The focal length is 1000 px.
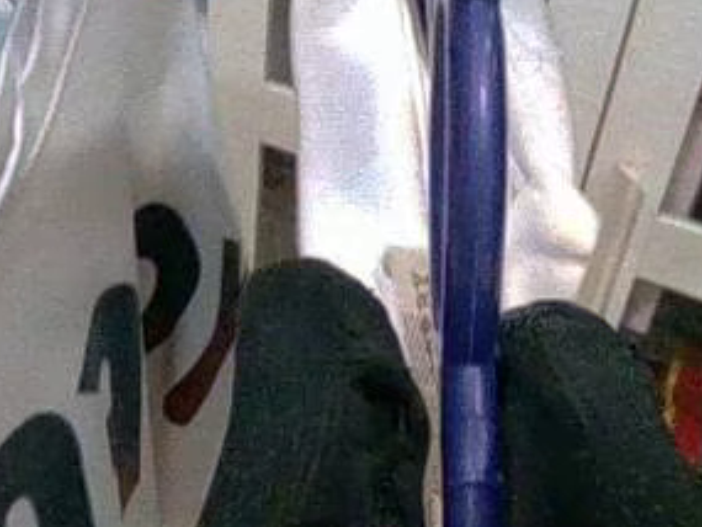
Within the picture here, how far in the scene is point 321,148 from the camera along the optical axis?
12.5 cm

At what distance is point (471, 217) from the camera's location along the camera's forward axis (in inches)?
3.80

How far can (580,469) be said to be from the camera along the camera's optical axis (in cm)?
7.1

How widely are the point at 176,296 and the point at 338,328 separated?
340mm

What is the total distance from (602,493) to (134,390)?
0.32 metres

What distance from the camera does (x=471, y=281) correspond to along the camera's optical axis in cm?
9.4

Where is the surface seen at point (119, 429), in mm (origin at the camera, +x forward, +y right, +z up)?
(364, -85, -61)

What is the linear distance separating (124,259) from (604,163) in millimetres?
494

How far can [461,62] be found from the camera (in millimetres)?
101

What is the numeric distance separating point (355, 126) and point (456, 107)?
0.03 m

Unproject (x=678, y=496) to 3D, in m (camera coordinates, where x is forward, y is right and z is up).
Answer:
(0.067, 0.022, -0.016)

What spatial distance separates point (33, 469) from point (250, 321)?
0.779ft

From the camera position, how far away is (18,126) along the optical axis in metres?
0.27

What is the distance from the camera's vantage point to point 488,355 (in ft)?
0.30

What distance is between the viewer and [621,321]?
83.9 cm

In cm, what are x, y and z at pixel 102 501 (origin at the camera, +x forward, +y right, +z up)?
(35.4, -8.8, -8.5)

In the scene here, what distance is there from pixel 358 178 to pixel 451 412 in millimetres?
41

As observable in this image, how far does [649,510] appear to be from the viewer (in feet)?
0.22
